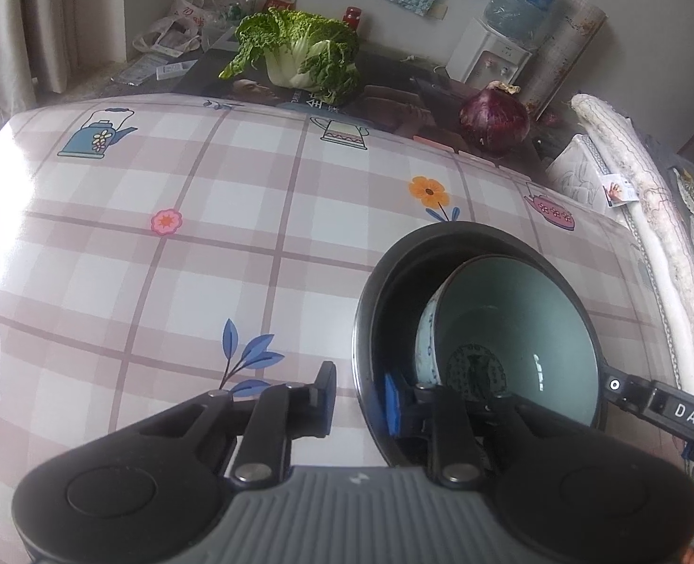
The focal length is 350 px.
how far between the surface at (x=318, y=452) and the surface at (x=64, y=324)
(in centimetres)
around 16.0 centimeters
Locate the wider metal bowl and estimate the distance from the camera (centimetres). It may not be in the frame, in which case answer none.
(x=378, y=296), 15.5 centimeters
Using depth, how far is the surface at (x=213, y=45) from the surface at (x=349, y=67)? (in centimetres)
around 23.2 centimeters
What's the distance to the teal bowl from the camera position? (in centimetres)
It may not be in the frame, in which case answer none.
around 19.3 centimeters
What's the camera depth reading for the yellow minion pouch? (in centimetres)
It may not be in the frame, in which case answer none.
none
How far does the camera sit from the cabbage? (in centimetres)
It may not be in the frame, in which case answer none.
around 34.1 centimeters
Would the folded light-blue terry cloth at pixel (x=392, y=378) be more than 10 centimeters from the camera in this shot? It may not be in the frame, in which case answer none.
none
